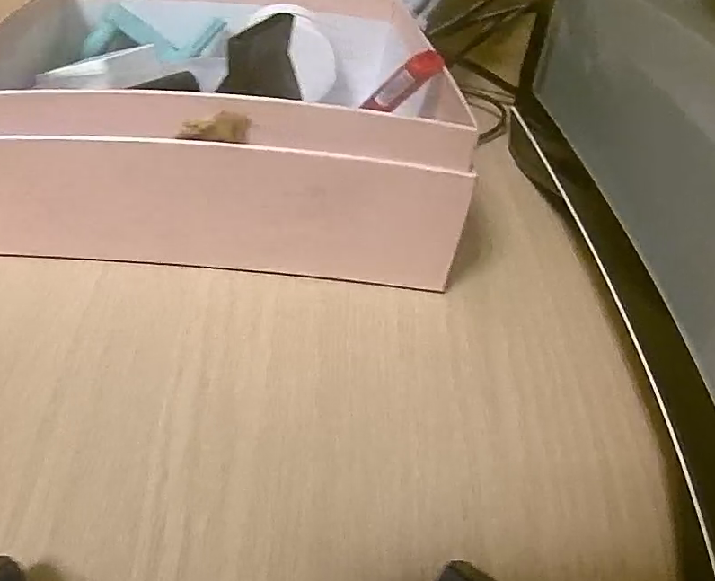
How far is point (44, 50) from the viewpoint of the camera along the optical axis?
309 millimetres

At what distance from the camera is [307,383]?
0.21 meters

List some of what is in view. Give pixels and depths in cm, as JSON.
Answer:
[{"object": "black block", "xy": [264, 57], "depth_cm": 27.1}, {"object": "pink open box", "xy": [200, 197], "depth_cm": 22.3}, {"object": "monitor", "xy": [713, 162], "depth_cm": 19.7}]

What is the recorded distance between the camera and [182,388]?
0.20 metres

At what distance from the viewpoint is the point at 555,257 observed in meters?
0.30

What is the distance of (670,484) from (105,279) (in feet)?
0.69

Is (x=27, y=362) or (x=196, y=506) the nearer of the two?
(x=196, y=506)

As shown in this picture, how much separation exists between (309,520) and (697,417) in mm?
119

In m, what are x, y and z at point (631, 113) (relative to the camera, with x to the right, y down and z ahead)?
(0.113, -0.075, 0.254)

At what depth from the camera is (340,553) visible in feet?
0.54

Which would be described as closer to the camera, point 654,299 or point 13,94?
point 13,94

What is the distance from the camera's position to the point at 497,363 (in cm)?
23.4

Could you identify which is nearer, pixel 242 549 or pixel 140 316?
pixel 242 549

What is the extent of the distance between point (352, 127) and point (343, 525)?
123 millimetres

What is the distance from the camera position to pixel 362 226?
0.776ft

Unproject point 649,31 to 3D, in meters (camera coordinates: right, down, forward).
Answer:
(0.121, -0.107, 0.242)

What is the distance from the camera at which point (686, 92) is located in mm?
216

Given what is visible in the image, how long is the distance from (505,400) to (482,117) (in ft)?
0.77
